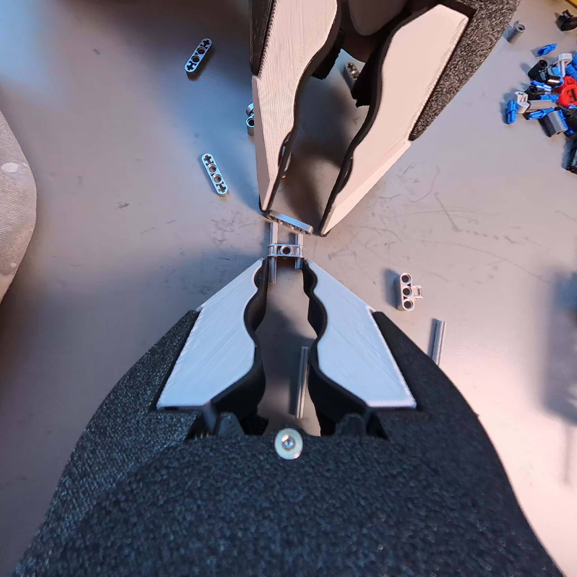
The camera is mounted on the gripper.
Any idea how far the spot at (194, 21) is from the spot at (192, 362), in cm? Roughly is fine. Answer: 25 cm.
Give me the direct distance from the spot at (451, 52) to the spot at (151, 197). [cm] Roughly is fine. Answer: 17 cm.
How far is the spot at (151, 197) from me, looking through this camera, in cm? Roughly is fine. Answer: 16 cm.
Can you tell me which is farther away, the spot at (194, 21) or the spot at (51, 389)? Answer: The spot at (194, 21).
